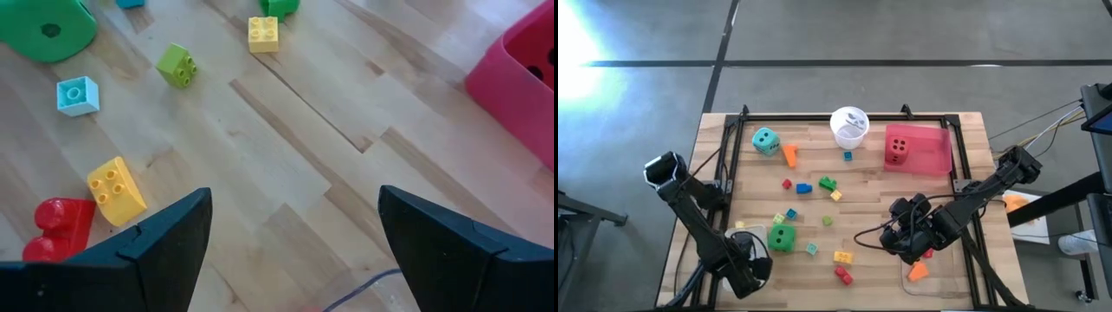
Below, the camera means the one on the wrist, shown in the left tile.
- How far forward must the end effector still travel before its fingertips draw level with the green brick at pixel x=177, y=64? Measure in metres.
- ~0.201 metres.
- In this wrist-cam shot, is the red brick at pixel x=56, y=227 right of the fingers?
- No.
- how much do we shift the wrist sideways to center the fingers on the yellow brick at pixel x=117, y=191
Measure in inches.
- 6.2 inches left.
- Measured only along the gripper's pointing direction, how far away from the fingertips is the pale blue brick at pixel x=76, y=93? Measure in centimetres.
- ~20.4 centimetres.
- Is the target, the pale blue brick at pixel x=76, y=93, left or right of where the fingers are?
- Left.
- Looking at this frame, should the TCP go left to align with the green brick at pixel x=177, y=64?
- Yes.
